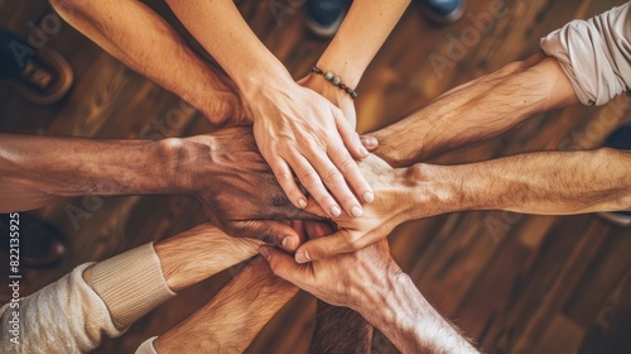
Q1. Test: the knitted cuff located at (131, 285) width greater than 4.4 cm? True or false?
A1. True

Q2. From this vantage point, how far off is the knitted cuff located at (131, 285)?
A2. About 111.8 cm

